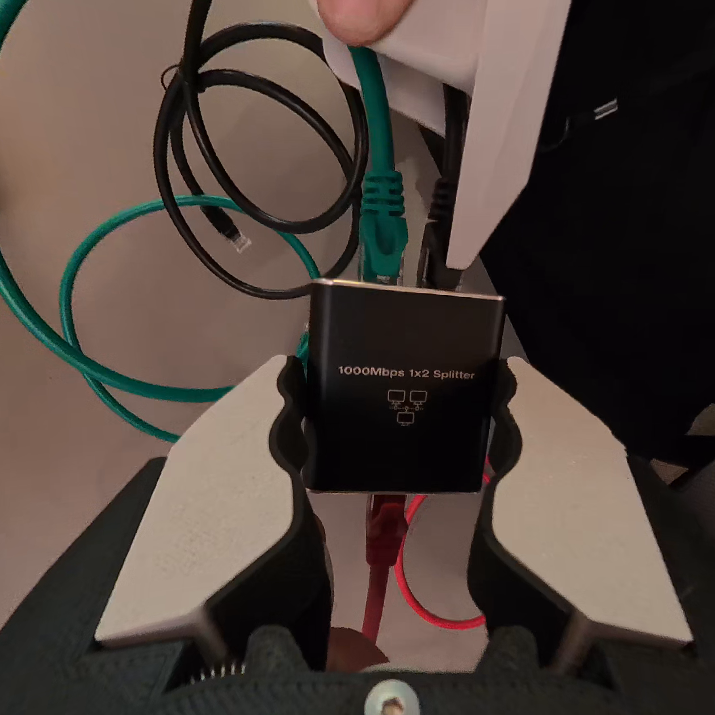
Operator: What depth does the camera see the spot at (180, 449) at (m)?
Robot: ~0.092 metres
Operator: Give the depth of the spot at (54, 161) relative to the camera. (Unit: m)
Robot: ~0.391 metres
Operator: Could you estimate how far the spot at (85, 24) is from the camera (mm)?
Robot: ~414 millimetres
